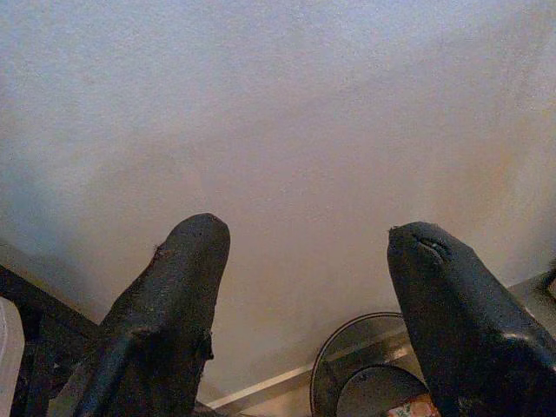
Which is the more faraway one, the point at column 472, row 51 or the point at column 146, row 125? the point at column 472, row 51
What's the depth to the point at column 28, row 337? approximately 10 in
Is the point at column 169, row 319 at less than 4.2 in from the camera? yep
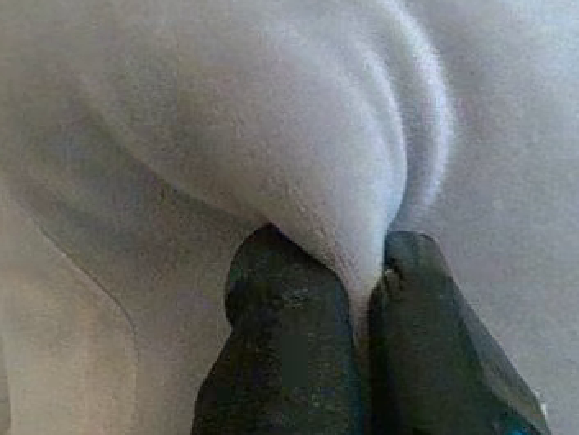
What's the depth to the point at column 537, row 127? approximately 4 in
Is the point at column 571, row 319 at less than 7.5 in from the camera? yep
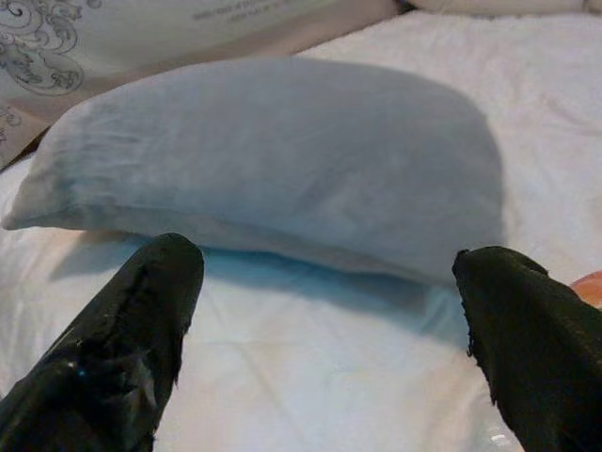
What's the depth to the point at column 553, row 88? approximately 20 in
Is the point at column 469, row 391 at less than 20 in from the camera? yep
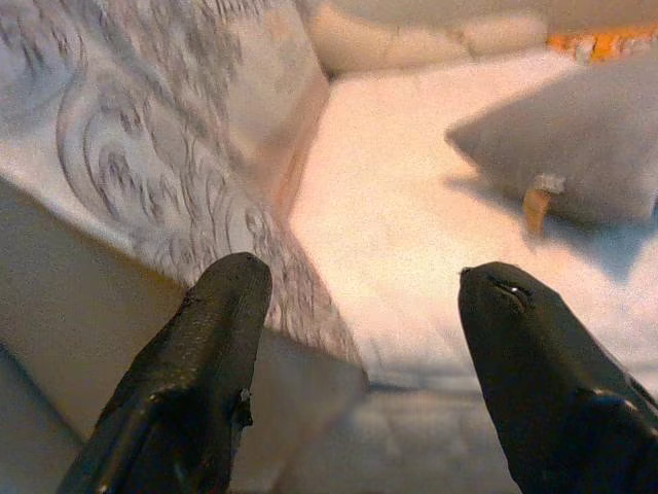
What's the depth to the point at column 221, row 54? approximately 22 in
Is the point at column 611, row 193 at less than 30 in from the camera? yep
